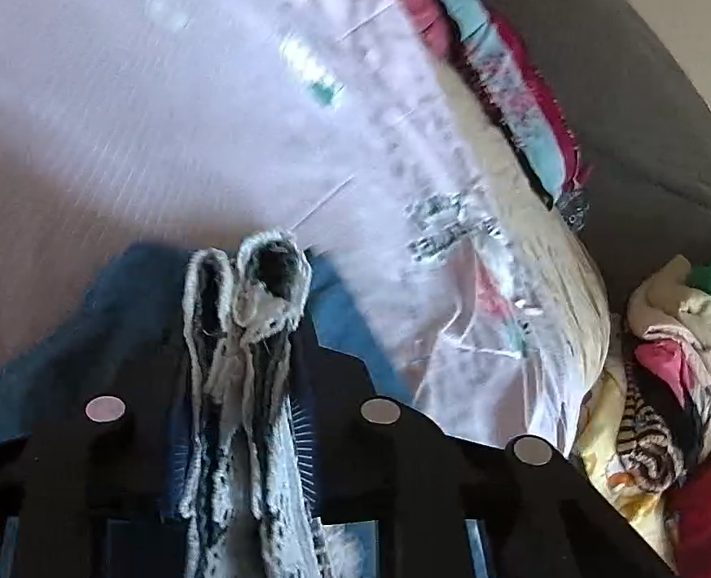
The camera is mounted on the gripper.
Prompt: Pick the farther one: the point at column 565, row 382 or the point at column 483, row 50.
Response: the point at column 483, row 50

Prompt: Not the pixel distance, the real one: how far is the point at column 105, row 350 from the point at column 565, row 382?
Response: 486 millimeters

Prompt: Can you see whether the point at column 536, row 127 or the point at column 105, row 350 is farther from the camera?
Response: the point at column 536, row 127

Prompt: Quick one: depth of the point at column 602, row 31?
Response: 1302 millimeters

Prompt: the point at column 430, row 86 or the point at column 84, row 84 nearer to camera
Response: the point at column 84, row 84

Prompt: Using depth, how far is the point at column 602, row 31 from the point at column 483, row 50?
Response: 554 millimeters

Prompt: How far is the point at column 430, row 86 to the point at column 84, row 84?
Response: 465 millimeters

